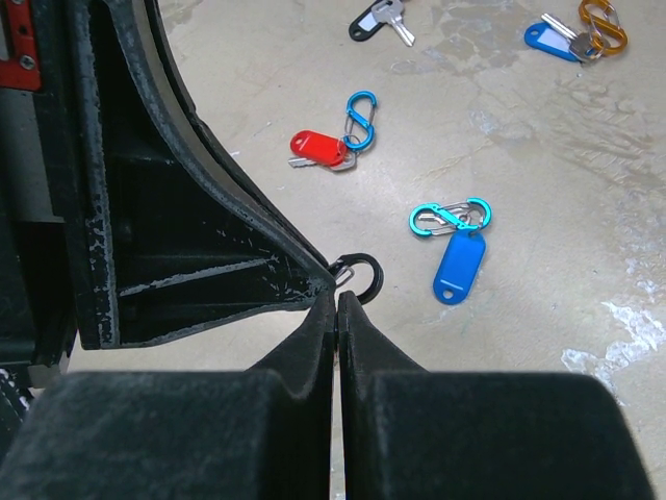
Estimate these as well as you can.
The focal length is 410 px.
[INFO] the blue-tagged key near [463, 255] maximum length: 4.8 centimeters.
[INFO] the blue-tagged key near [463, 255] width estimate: 2.1 centimeters.
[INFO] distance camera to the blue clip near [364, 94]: 31.2 centimeters.
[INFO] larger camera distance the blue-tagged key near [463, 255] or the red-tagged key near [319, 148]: The red-tagged key.
